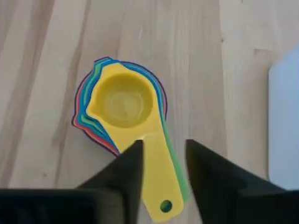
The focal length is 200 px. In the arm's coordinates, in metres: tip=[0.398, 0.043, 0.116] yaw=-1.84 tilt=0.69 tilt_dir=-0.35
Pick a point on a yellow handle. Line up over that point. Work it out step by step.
Yellow handle: at (159, 181)
Spot straight below the gripper: (153, 157)
Offset right in the picture ≈ 0.005 m
Offset up in the picture ≈ -0.016 m
Picture right, in the arm's axes = (cos(yaw), sin(yaw)) = (cos(-1.84), sin(-1.84)) = (-0.266, -0.964)
Picture up, in the arm's axes = (-sin(yaw), cos(yaw)) = (0.964, -0.266)
Move = offset right · picture right + offset up · picture up = 0.005 · (-0.266, -0.964) + (-0.016) · (0.964, -0.266) = (-0.017, -0.001) m
New position = tip + move = (0.398, 0.043) + (-0.017, -0.001) = (0.381, 0.042) m
Length of the move = √((-0.017)² + (-0.001)²) = 0.017 m
Already lined up (within 0.02 m)? 0.017 < 0.02, so yes
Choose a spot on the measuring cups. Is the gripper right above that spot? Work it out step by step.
Measuring cups: at (121, 105)
Spot straight below the gripper: (153, 157)
Offset right in the picture ≈ -0.026 m
Offset up in the picture ≈ 0.044 m
Picture right, in the arm's axes = (cos(yaw), sin(yaw)) = (cos(-1.84), sin(-1.84)) = (-0.266, -0.964)
Picture up, in the arm's axes = (-sin(yaw), cos(yaw)) = (0.964, -0.266)
Move = offset right · picture right + offset up · picture up = -0.026 · (-0.266, -0.964) + 0.044 · (0.964, -0.266) = (0.049, 0.013) m
New position = tip + move = (0.398, 0.043) + (0.049, 0.013) = (0.447, 0.056) m
Length of the move = √(0.049² + 0.013²) = 0.051 m
Lined up (within 0.02 m)? 0.051 ≥ 0.02, so no
